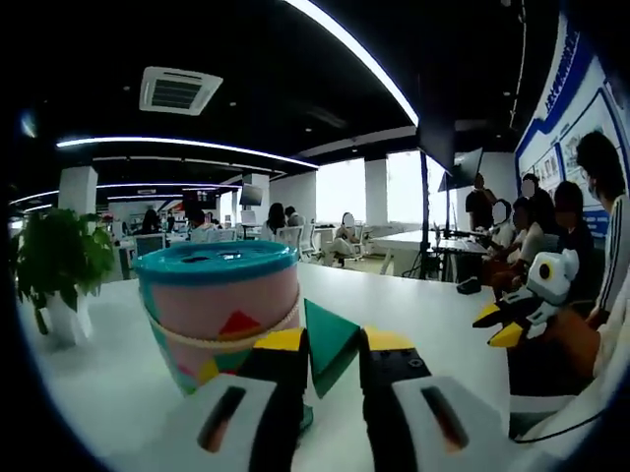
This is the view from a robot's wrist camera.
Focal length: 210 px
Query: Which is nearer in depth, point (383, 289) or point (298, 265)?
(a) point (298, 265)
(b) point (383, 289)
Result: (b) point (383, 289)
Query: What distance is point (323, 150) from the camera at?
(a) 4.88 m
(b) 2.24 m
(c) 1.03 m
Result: (a) 4.88 m
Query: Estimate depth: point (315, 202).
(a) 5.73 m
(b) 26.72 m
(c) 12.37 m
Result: (a) 5.73 m
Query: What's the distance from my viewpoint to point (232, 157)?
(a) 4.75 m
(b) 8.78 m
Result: (a) 4.75 m
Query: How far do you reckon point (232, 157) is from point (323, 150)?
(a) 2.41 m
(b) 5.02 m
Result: (a) 2.41 m
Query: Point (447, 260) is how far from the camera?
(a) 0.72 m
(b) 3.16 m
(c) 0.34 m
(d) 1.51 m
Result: (d) 1.51 m
